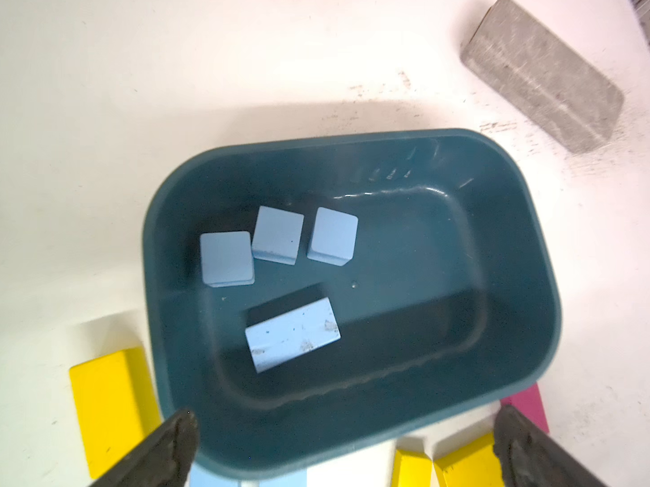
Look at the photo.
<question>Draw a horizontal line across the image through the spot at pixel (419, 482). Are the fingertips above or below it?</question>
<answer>above</answer>
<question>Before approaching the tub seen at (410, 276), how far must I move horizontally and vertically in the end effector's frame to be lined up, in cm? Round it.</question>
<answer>5 to the right, 4 down</answer>
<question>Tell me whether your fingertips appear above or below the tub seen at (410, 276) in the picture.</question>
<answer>below</answer>
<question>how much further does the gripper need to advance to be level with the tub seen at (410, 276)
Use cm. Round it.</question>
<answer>15</answer>
